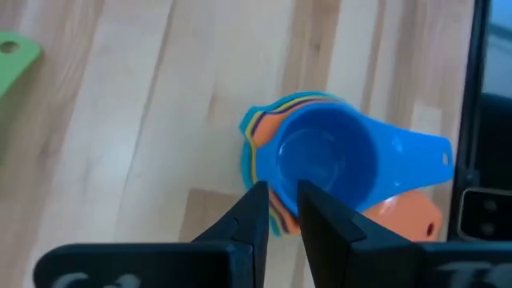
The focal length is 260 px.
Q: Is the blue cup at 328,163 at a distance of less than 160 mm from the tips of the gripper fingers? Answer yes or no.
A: yes
